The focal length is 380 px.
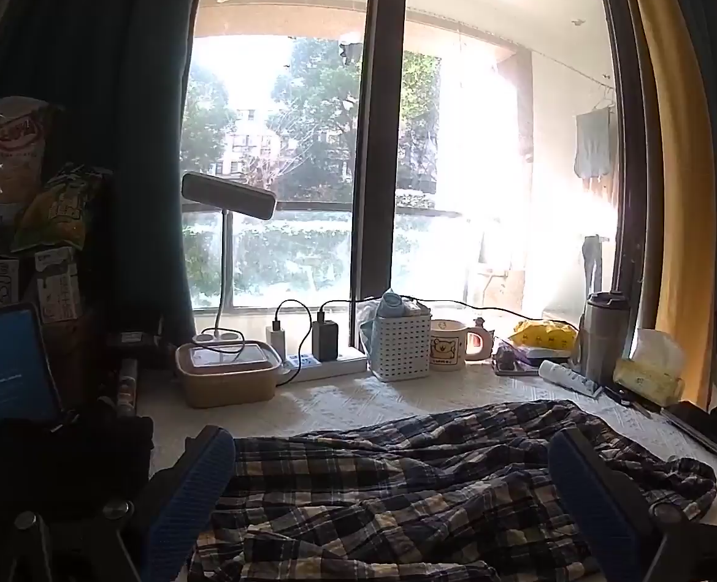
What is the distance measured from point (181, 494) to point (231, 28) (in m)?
0.922

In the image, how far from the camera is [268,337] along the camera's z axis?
0.669 metres

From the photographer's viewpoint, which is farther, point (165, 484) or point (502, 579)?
point (502, 579)

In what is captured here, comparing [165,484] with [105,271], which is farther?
[105,271]

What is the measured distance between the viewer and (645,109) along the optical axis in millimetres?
741

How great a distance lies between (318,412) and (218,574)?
13.35 inches

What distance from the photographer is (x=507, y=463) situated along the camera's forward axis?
0.345 metres

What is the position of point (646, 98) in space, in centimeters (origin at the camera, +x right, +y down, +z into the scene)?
(78.7, -57.3, 73.1)

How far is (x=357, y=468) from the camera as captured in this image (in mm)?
348

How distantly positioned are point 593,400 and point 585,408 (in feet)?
0.142

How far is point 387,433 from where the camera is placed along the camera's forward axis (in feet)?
1.468

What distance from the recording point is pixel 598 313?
552 millimetres

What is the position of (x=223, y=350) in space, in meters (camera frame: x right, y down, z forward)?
(-0.217, 0.092, 0.574)

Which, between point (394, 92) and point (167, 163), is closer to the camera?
point (167, 163)

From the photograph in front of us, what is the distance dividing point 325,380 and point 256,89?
24.70 inches

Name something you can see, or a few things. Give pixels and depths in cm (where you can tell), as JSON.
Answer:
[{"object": "lunch box", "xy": [227, 374], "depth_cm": 51.1}, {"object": "white table cover", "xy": [397, 394], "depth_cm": 59.1}, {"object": "plaid pants", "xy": [420, 505], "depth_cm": 26.5}, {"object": "black garment", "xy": [46, 470]}]

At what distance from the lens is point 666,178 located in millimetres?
707

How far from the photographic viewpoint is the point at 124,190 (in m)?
0.505
